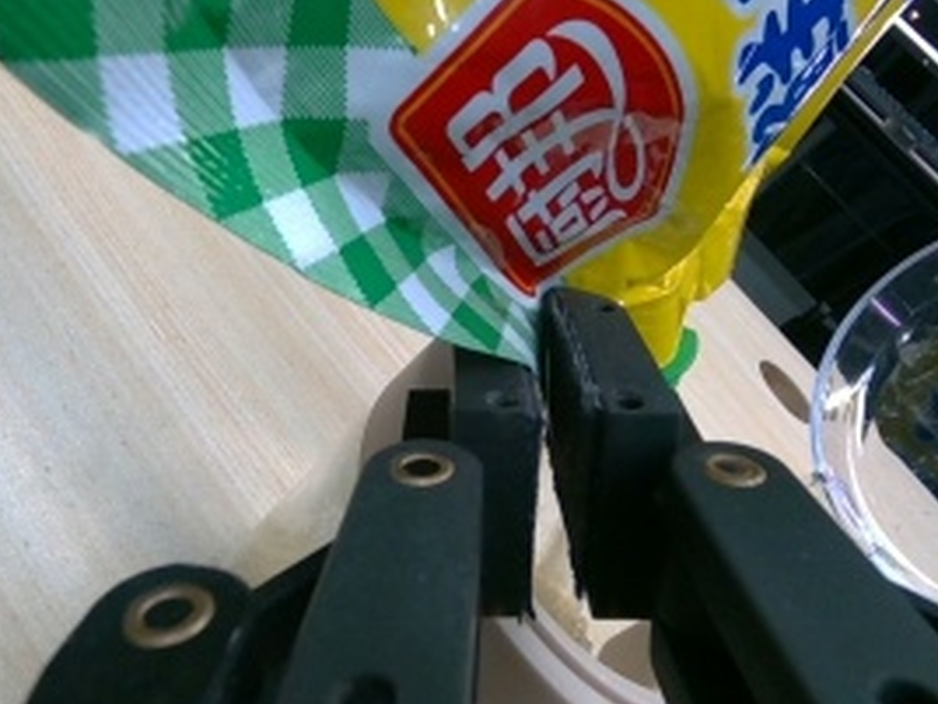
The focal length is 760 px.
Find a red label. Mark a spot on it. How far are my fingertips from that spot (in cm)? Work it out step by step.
Where the fingertips would meet: at (527, 345), depth: about 11.2 cm
Red label: at (537, 127), depth: about 11.2 cm
Ahead = object depth - fingertip depth = 11.2 - 11.2 = 0.0 cm
Right of the fingertips: about 0.1 cm
Down from the fingertips: about -3.2 cm
Distance = sqrt(ahead^2 + right^2 + down^2) = sqrt(0.0^2 + 0.1^2 + (-3.2)^2) = 3.2 cm
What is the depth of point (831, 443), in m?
0.154
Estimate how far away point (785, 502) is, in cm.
6.7
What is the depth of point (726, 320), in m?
0.506
